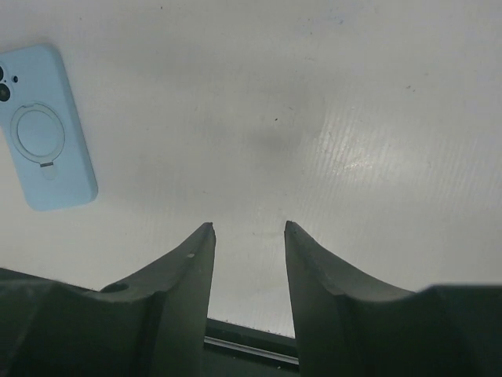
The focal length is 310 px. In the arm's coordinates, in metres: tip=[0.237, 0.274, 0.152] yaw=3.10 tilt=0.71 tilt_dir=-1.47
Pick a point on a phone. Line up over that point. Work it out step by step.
Phone: pixel (39, 117)
Where the gripper would land: (269, 185)
Error right in the image ≈ -0.217 m
Error up in the image ≈ 0.065 m
Image right, in the arm's axes = (cos(yaw), sin(yaw)) = (cos(3.10), sin(3.10)) = (-0.999, 0.042)
Image up, in the arm's axes = (-sin(yaw), cos(yaw)) = (-0.042, -0.999)
Move = error right × image right + error up × image up = -0.217 × (-0.999, 0.042) + 0.065 × (-0.042, -0.999) = (0.214, -0.074) m
Goal = tip + move = (0.237, 0.274) + (0.214, -0.074) = (0.451, 0.200) m
Distance to move = √(0.214² + (-0.074)²) = 0.226 m
Lined up before the move (within 0.02 m)? 0.226 ≥ 0.02, so no
